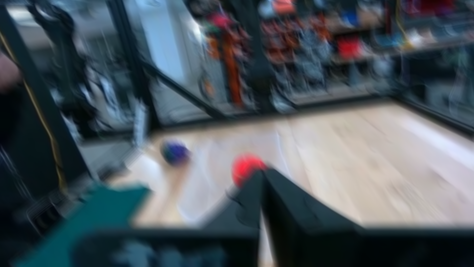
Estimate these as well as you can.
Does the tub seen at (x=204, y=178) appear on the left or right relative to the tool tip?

left

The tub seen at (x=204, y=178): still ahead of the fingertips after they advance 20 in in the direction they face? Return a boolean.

false

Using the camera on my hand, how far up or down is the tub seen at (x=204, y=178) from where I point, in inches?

7.3 in down

